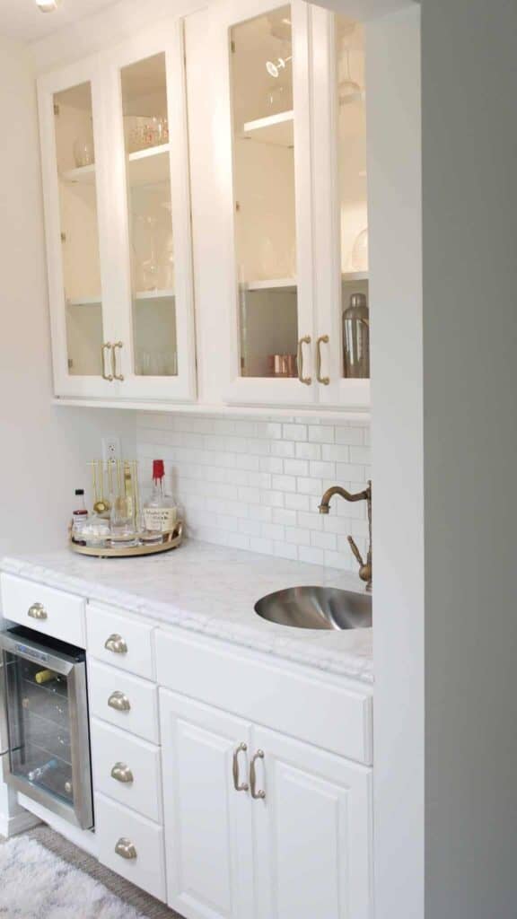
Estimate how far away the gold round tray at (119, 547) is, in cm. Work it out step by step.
Opposite edges: (71, 549), (184, 535)
True size ≈ 36.1 cm
Size in pixels = √((184 - 71)² + (549 - 535)²) = 114 px
Focal length ≈ 900 px
Distance from the camera = focal length · true size / size in pixels = 900 · 36.1 / 114 = 285.0 cm
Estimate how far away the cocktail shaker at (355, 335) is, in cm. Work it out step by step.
Opposite edges: (355, 293), (356, 378)
True size ≈ 20.0 cm
Size in pixels = √((356 - 355)² + (378 - 293)²) = 85 px
Distance from the camera = focal length · true size / size in pixels = 900 · 20.0 / 85 = 211.8 cm
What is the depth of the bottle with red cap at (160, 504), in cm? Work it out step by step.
Opposite edges: (160, 459), (160, 538)
True size ≈ 25.9 cm
Size in pixels = 538 - 459 = 79 px
Distance from the camera = focal length · true size / size in pixels = 900 · 25.9 / 79 = 295.1 cm
